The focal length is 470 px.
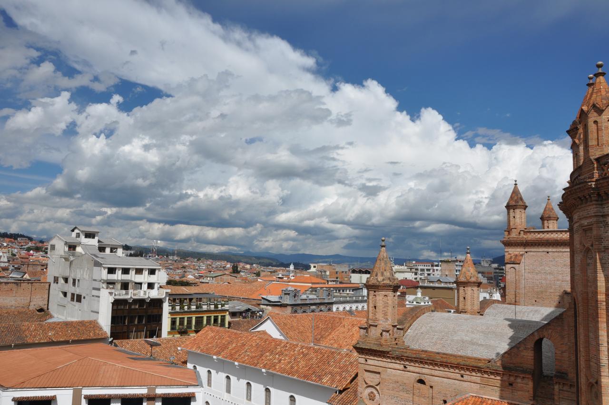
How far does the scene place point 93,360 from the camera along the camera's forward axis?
32219 mm

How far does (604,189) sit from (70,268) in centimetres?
6487

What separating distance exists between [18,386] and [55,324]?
22.3 m

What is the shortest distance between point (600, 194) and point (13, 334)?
49.9 meters

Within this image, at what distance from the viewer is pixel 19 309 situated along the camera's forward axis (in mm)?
64812

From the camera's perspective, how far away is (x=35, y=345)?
150ft

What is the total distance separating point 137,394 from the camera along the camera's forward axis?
29.5 m

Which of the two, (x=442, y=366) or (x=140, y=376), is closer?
(x=442, y=366)

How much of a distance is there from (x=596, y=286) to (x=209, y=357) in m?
29.6

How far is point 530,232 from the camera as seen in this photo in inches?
1612

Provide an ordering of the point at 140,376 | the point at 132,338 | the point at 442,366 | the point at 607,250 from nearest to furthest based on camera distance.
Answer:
the point at 607,250 < the point at 442,366 < the point at 140,376 < the point at 132,338

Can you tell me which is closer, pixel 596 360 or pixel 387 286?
pixel 596 360

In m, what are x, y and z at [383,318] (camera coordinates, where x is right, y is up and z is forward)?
(4.34, -6.41, 26.14)

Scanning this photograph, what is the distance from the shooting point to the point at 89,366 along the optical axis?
31.4 metres

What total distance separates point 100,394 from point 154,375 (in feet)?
10.9

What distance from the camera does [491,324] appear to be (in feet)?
82.3

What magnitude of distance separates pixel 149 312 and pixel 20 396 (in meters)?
30.7

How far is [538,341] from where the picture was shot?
21422 mm

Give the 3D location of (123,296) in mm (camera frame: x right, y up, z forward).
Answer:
(-21424, -11120, 56156)

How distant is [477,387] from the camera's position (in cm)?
2239

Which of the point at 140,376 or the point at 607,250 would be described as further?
the point at 140,376

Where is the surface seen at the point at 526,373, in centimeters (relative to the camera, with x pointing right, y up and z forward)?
(984, -754, 2098)

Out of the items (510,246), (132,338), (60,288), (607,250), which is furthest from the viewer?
(60,288)
